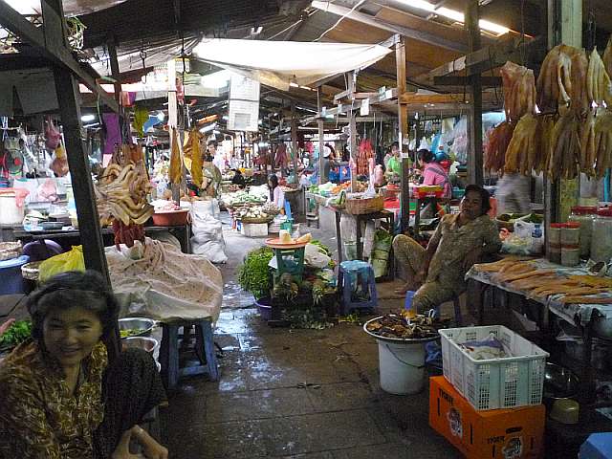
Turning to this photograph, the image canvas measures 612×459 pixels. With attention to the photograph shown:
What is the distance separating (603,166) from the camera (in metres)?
3.70

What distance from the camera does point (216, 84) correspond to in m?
10.9

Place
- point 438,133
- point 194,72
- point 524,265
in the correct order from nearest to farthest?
point 524,265 < point 194,72 < point 438,133

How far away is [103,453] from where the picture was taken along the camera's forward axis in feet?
7.65

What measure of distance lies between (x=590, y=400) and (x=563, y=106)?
6.66 ft

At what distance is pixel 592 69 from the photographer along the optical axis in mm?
3613

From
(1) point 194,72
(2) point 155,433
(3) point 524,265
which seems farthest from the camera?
(1) point 194,72

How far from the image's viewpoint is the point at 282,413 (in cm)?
411

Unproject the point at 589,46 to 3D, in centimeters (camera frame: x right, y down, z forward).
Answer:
(221, -143, 410)

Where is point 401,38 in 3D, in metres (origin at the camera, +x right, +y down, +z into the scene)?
(1.54, -3.09, 8.50)

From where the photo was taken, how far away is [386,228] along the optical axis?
9.16m

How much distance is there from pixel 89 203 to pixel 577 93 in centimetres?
324

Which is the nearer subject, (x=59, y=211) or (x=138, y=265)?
(x=138, y=265)

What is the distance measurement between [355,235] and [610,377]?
19.9ft

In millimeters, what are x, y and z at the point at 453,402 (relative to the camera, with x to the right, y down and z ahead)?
(963, 1125, 3422)

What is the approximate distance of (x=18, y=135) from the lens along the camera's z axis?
8.97 meters

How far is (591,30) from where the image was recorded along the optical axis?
4.00 m

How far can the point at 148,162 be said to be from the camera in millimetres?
21141

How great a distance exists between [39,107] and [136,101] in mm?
5736

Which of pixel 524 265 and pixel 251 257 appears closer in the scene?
pixel 524 265

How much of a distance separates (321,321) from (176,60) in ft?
17.2

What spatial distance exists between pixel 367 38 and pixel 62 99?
763 cm

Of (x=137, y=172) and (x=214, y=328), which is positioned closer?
(x=137, y=172)
